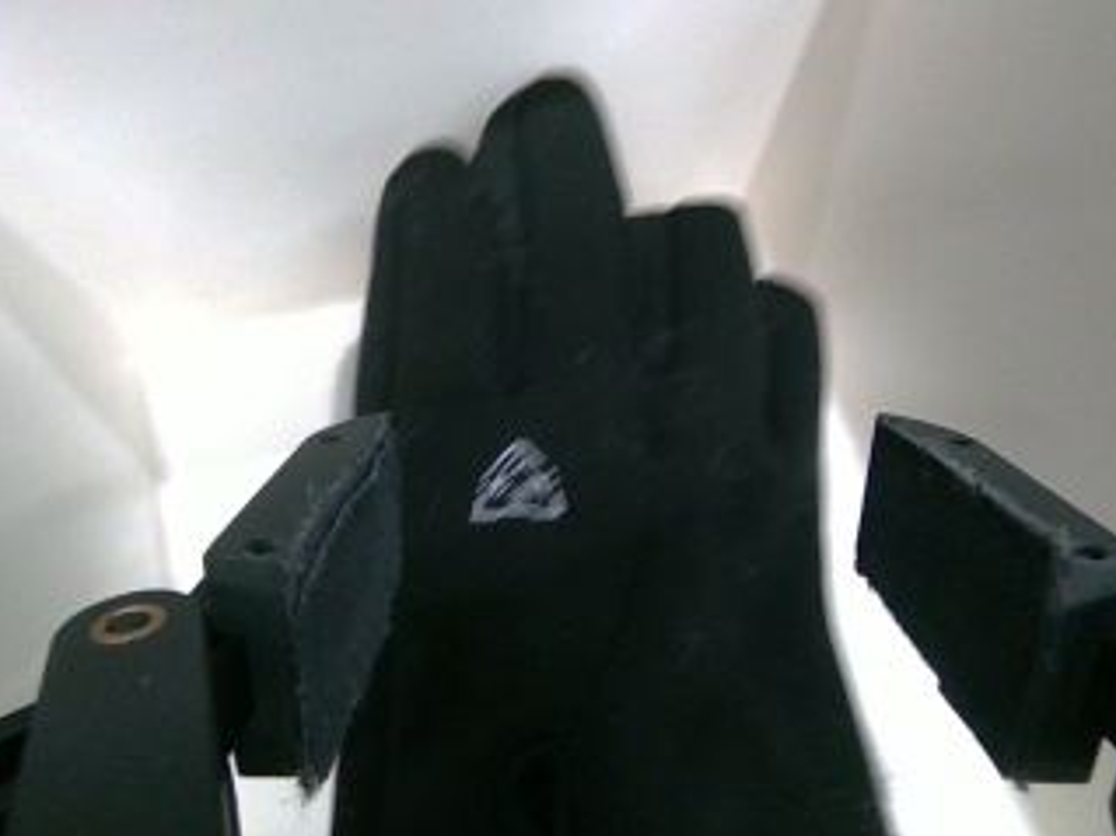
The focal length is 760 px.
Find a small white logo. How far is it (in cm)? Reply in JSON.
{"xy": [523, 494], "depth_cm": 19.3}
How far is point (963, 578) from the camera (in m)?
0.083
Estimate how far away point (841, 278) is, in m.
0.235
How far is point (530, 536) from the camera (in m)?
0.189
